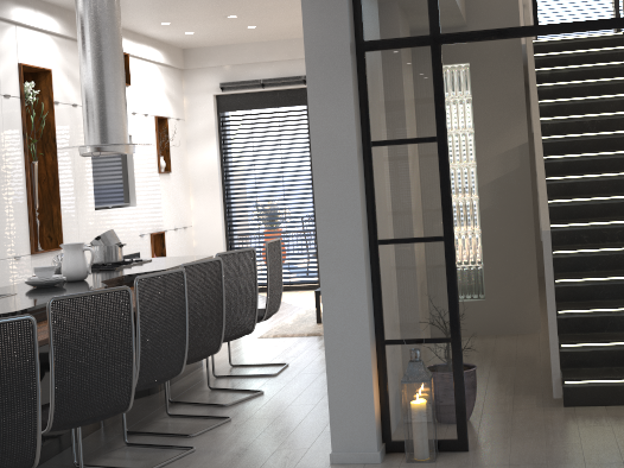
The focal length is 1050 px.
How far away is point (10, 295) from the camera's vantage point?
6.36 m

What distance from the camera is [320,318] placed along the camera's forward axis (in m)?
10.6

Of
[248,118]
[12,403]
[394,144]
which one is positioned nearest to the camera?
[12,403]

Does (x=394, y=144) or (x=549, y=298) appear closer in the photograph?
(x=394, y=144)

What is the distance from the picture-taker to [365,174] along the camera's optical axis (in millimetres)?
5496

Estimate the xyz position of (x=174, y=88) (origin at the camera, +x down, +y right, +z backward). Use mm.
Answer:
(-1925, -1814, -13859)

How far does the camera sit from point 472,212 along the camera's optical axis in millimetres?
9304

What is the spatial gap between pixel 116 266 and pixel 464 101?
337 centimetres

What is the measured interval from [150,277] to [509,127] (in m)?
4.52

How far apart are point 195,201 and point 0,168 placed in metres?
5.19

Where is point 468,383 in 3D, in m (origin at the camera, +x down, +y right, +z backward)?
(0.85, 0.89, -6.06)

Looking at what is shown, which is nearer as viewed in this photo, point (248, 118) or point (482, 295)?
point (482, 295)

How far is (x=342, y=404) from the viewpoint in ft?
17.8

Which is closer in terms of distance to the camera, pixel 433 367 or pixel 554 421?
pixel 433 367

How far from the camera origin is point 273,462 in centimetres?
555

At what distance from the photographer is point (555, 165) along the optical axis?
28.0 feet

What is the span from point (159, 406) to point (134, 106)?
5.96 m

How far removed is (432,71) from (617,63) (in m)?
4.99

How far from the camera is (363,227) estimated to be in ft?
17.7

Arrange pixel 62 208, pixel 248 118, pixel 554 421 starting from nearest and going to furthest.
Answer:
pixel 554 421, pixel 62 208, pixel 248 118

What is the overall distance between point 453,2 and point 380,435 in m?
2.27

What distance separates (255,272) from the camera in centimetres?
734

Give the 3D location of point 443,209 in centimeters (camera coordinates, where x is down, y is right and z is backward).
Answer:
(-13, 68, -543)
